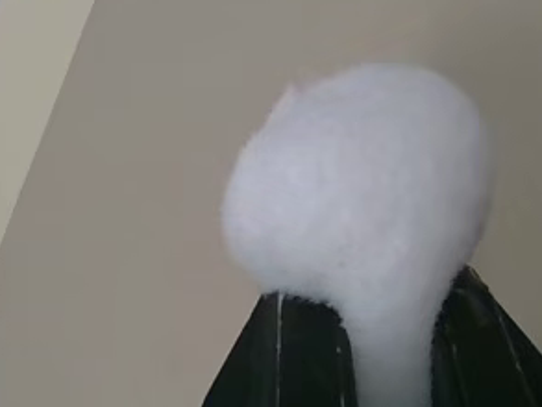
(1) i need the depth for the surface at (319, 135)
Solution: That's 7.5 centimeters.
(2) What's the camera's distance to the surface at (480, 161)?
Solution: 7.5 centimeters.
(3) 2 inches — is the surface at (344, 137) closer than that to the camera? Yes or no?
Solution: no
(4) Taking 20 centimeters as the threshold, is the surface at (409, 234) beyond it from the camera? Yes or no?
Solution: no
